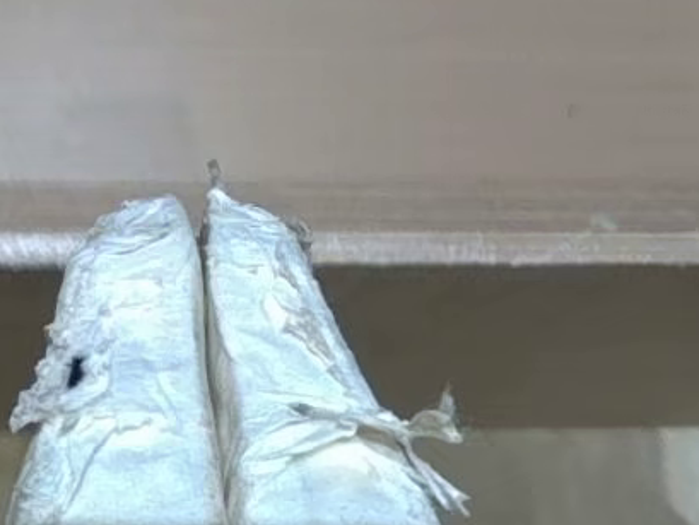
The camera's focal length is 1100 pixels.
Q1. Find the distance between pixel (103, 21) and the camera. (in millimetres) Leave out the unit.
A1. 413

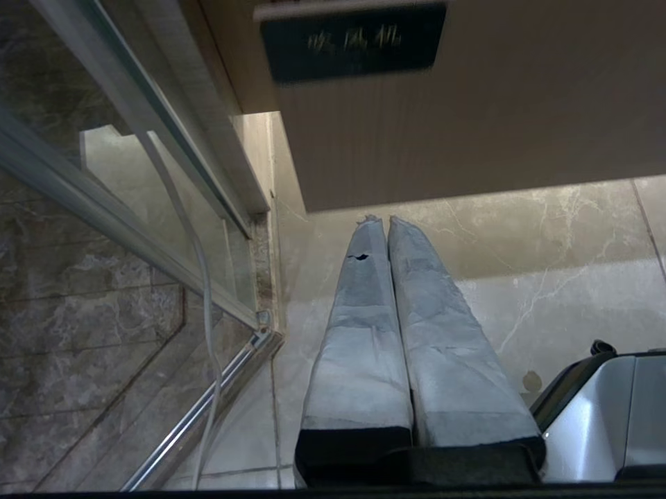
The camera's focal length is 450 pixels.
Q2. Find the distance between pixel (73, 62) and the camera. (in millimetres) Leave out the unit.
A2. 223

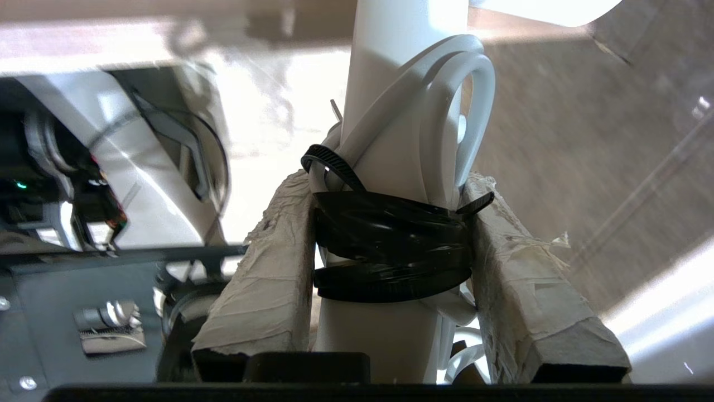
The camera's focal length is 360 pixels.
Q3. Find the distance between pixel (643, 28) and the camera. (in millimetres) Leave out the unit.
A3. 278

